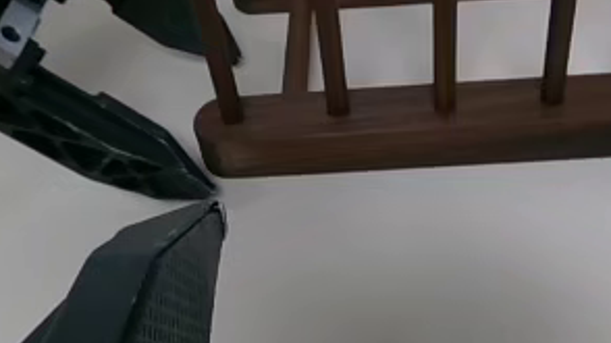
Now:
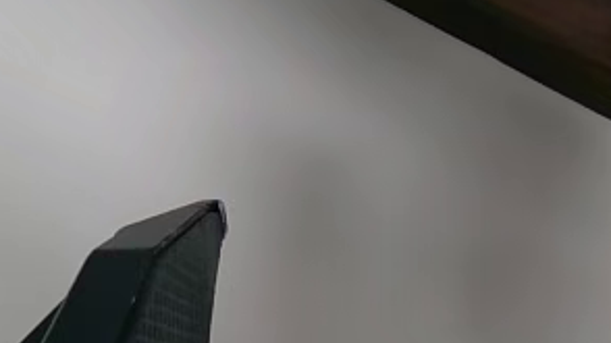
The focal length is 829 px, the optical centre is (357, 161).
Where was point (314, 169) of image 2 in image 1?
out of view
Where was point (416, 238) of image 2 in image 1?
out of view
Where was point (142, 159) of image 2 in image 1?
out of view
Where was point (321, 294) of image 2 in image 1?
out of view
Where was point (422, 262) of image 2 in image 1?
out of view
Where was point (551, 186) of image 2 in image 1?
out of view
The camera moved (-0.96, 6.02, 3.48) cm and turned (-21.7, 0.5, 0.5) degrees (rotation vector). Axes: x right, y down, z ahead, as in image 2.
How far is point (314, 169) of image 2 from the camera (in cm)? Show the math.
In image 1: out of view, so can't triangulate
Depth by eye ≈ 17.5 cm
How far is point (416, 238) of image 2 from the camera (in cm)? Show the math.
In image 1: out of view, so can't triangulate
Depth by eye ≈ 16.8 cm
